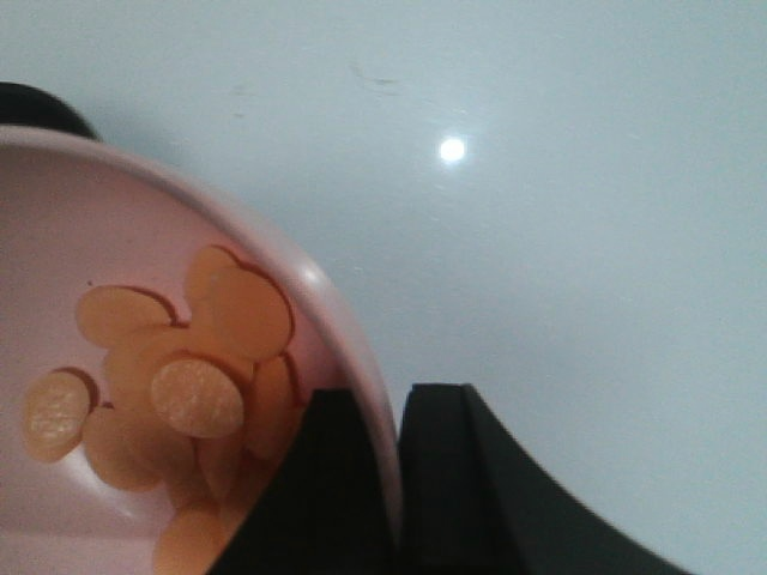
**Looking at this photo, what's the depth of the ham? Use mm. Just the number.**
140

**Tell me how wide the ham is. Use mm. Just the number.**
21

